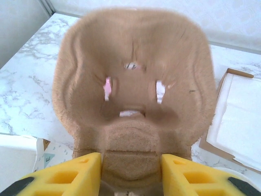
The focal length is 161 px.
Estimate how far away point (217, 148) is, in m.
0.324
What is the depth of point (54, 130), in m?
0.455
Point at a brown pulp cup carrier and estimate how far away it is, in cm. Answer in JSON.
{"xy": [134, 73], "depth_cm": 14.0}
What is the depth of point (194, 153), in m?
0.376
